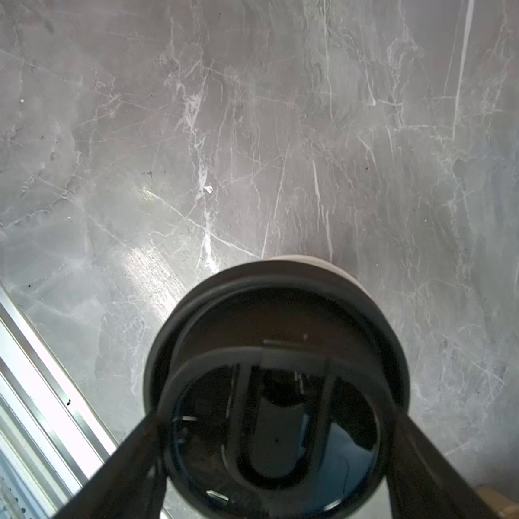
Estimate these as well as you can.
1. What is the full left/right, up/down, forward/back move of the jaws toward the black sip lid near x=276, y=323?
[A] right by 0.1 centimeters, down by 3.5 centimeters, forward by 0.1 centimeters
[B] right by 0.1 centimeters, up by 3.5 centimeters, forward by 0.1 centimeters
B
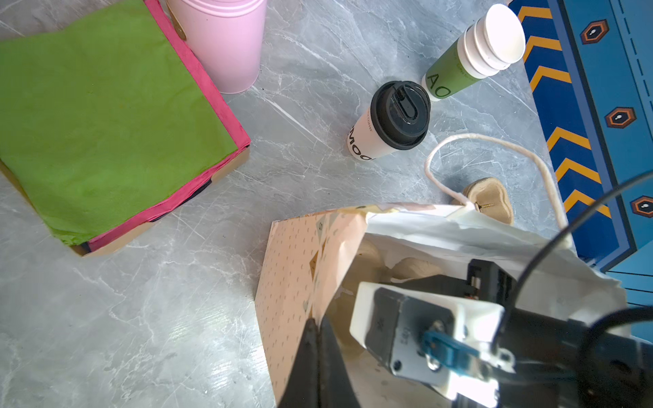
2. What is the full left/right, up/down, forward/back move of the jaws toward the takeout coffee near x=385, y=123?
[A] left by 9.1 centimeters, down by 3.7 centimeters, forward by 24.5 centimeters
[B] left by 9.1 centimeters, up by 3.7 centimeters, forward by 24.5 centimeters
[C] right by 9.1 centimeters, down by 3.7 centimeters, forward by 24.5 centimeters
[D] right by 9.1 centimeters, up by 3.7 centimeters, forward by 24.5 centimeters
D
